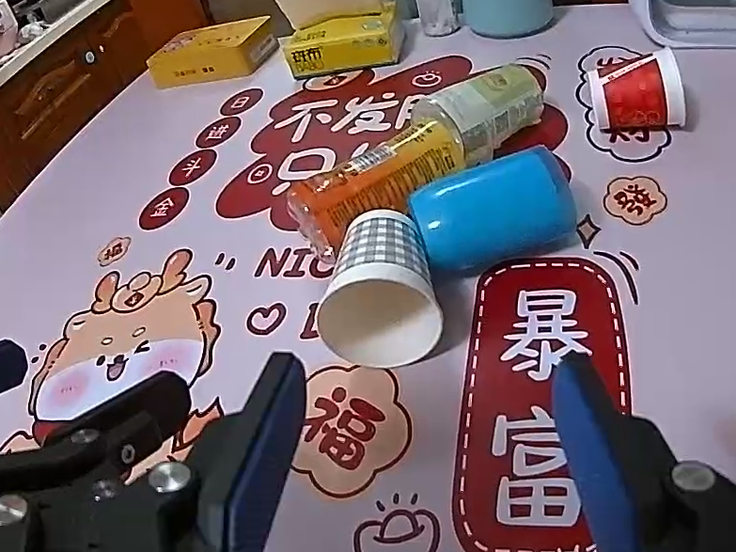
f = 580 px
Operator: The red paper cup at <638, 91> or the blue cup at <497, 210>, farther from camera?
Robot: The red paper cup, I'd say.
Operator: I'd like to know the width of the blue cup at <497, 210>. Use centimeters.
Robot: Somewhere near 6.3cm.
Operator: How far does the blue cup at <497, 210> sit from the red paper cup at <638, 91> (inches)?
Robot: It's about 7.2in.
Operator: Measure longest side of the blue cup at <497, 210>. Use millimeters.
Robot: I'd guess 100mm.
